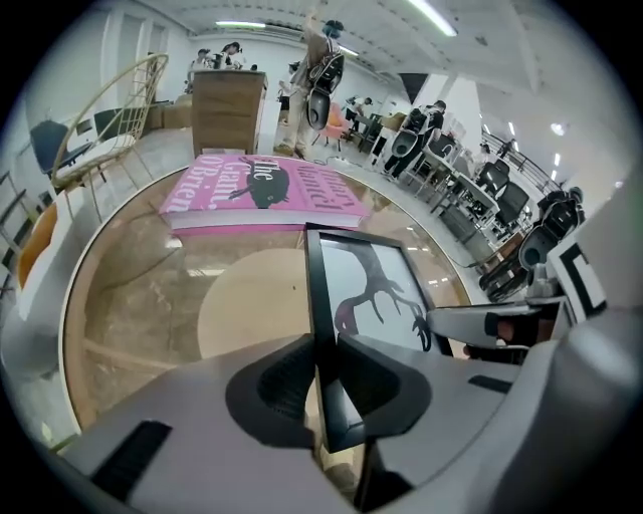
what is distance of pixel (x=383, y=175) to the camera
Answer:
95.2 in
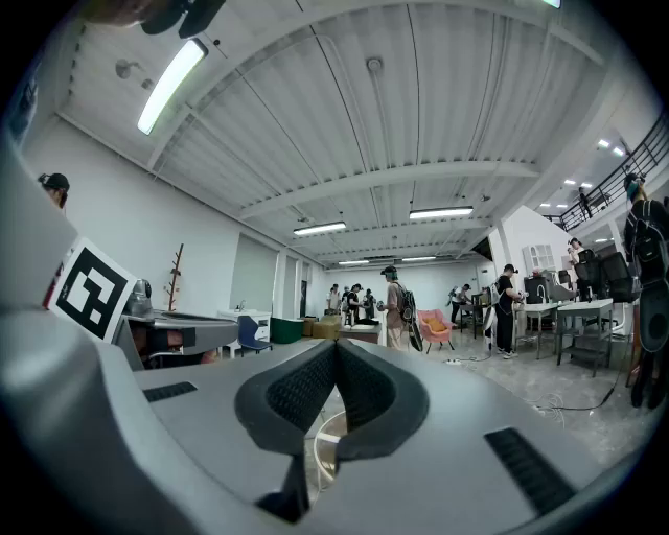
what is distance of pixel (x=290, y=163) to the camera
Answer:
74.8 in
